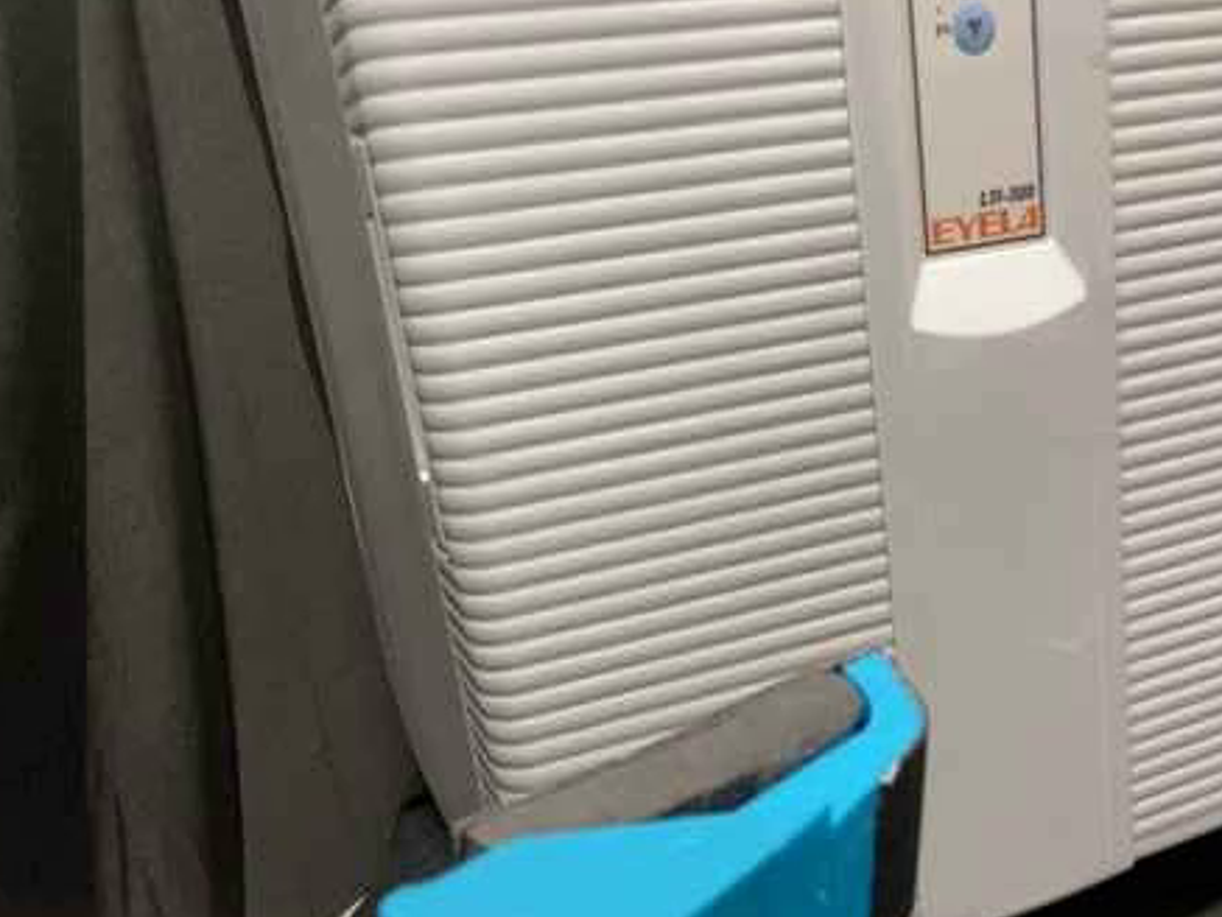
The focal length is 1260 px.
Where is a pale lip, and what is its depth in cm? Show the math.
Pixel: (994, 297)
Edges: (990, 253), (1003, 333)
Apparent size = √((1003 - 990)² + (333 - 253)²) = 81 px
True size ≈ 2.1 cm
Distance from the camera = focal length · true size / apparent size = 1260 · 2.1 / 81 = 32.7 cm
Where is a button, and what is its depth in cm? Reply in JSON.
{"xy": [971, 32], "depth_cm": 32.0}
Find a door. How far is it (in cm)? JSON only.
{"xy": [661, 297], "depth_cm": 30.5}
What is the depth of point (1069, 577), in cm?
36.5
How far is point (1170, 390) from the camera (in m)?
0.365
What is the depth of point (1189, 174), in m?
0.352
